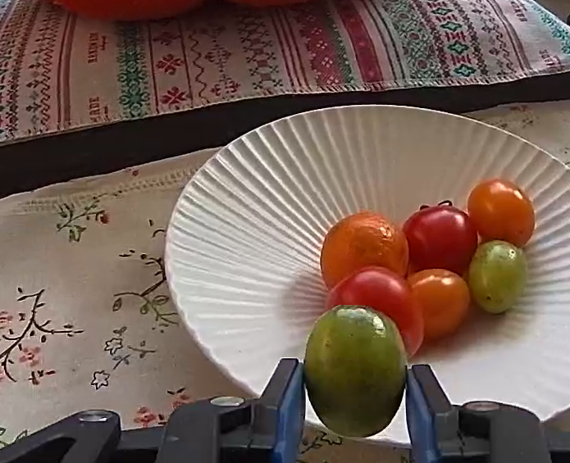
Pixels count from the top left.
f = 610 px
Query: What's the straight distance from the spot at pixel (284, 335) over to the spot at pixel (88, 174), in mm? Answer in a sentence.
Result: Measured point to point, the spot at pixel (284, 335) and the spot at pixel (88, 174) are 181 millimeters apart.
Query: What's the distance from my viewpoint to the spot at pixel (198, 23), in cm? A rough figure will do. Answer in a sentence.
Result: From where the picture was taken, the spot at pixel (198, 23) is about 41 centimeters away.
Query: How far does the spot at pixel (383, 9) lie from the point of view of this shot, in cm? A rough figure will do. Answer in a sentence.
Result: In this image, the depth of the spot at pixel (383, 9) is roughly 41 centimeters.
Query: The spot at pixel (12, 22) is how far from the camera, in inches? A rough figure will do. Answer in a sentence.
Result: From the lens, the spot at pixel (12, 22) is about 17 inches away.
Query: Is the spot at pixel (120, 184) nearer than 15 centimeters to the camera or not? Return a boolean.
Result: false
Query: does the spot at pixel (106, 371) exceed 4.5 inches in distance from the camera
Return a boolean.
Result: true
